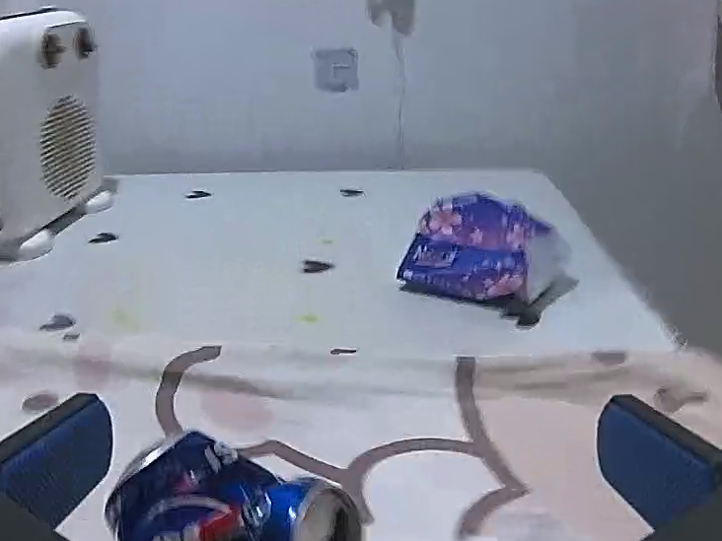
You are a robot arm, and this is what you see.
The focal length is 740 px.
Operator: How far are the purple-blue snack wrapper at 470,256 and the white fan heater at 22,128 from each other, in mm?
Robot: About 447 millimeters.
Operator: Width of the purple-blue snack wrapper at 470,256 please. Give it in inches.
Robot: About 3.4 inches.
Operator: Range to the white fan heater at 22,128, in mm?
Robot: About 672 millimeters.
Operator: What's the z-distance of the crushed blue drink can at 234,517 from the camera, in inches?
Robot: About 11.2 inches.
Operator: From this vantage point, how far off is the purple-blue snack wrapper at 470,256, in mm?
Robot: About 589 millimeters.
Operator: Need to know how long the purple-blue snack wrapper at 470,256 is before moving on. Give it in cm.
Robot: About 12.6 centimeters.
